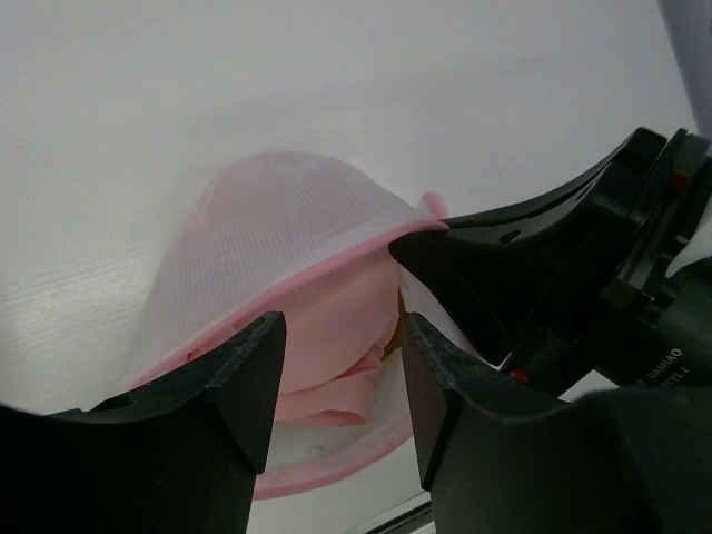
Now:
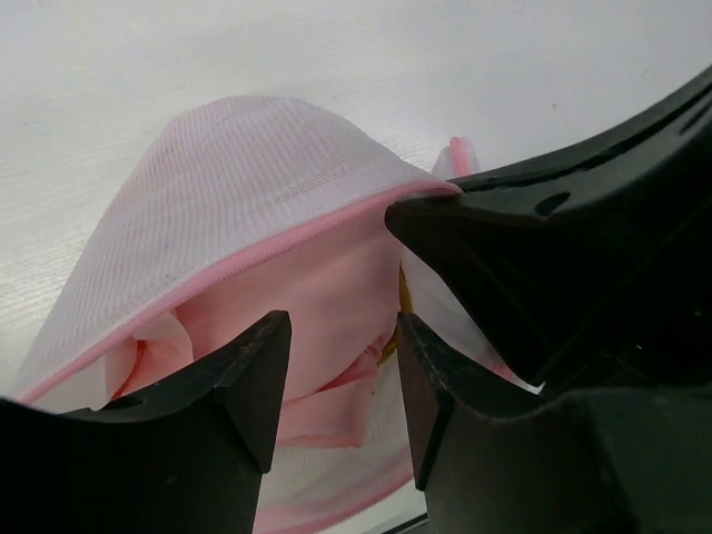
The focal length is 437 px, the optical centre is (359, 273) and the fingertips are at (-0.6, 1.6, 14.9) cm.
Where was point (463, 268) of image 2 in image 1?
[446, 282]
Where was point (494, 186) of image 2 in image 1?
[471, 225]
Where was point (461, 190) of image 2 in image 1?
[448, 227]
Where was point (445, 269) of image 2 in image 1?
[433, 283]
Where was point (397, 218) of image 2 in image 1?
[400, 247]
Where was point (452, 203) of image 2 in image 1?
[442, 236]
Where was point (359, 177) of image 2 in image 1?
[379, 218]
